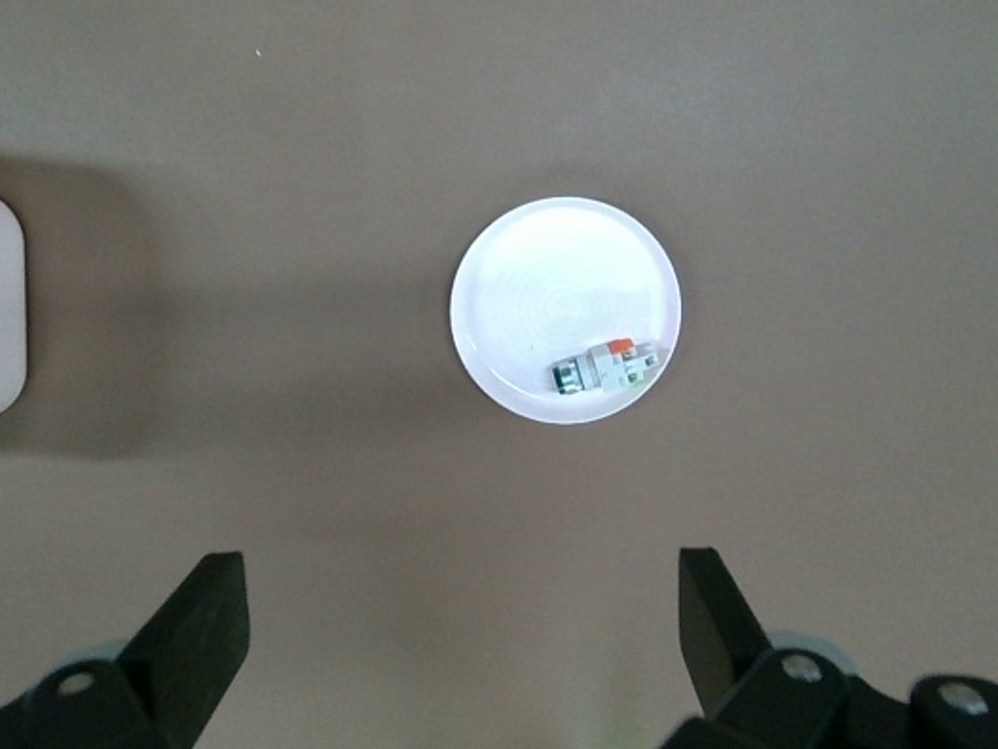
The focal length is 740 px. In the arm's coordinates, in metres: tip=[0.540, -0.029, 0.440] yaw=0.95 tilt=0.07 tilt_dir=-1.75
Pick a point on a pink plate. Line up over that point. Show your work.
Pink plate: pixel (535, 285)
Spot straight below the gripper: (526, 291)
Offset right in the picture ≈ 0.008 m
Offset up in the picture ≈ 0.004 m
Picture right, in the arm's axes = (cos(yaw), sin(yaw)) = (cos(0.95), sin(0.95)) = (0.582, 0.813)
Picture up, in the arm's axes = (-sin(yaw), cos(yaw)) = (-0.813, 0.582)
Move = offset right · picture right + offset up · picture up = 0.008 · (0.582, 0.813) + 0.004 · (-0.813, 0.582) = (0.001, 0.009) m
New position = tip + move = (0.540, -0.029) + (0.001, 0.009) = (0.541, -0.020) m
Distance to move = √(0.001² + 0.009²) = 0.009 m
Lined up already (within 0.02 m)? 0.009 < 0.02, so yes
